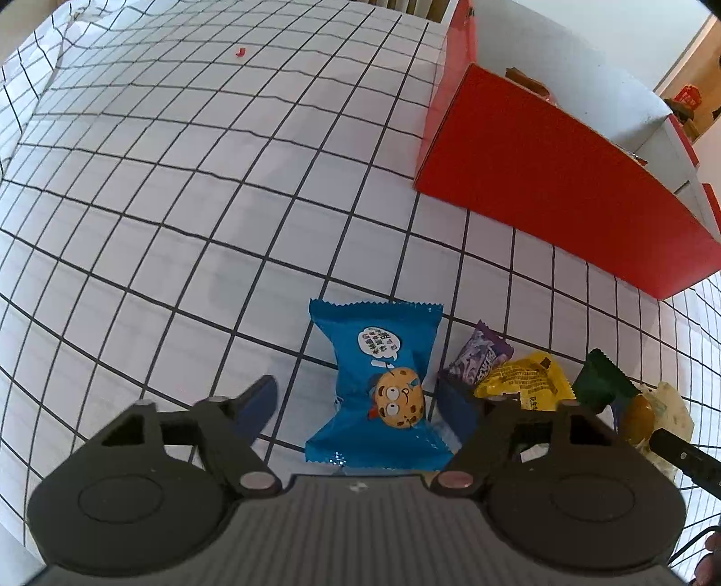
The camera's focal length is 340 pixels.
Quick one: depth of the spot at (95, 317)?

about 6.3 in

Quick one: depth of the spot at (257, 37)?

about 10.9 in

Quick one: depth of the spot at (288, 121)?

about 9.1 in

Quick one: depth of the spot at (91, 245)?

about 6.9 in

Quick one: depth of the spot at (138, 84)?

about 9.2 in

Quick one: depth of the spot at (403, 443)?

about 5.3 in

